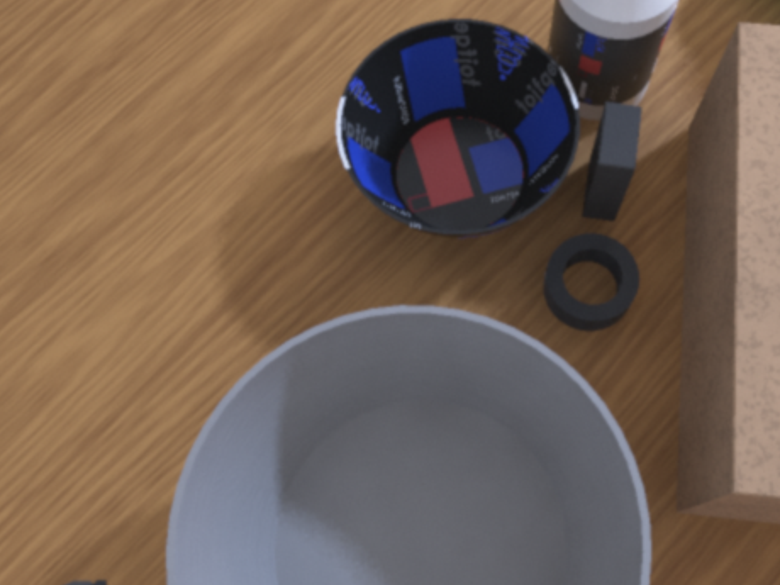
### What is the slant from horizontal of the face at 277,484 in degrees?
70 degrees.

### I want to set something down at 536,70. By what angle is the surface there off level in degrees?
71 degrees.

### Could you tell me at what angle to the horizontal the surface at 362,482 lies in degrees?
0 degrees.

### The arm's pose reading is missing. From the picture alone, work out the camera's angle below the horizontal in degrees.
70 degrees.

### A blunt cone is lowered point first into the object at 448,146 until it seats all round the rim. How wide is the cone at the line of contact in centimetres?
12.1 cm.

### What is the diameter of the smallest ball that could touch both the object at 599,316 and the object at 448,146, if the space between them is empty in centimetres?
2.5 cm.

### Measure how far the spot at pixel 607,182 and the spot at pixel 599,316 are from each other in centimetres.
7.0 cm.

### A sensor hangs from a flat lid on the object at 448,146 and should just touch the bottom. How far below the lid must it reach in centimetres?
5.6 cm.

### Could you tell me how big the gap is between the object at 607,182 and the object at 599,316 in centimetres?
1.7 cm.

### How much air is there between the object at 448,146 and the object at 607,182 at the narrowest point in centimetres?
1.1 cm.

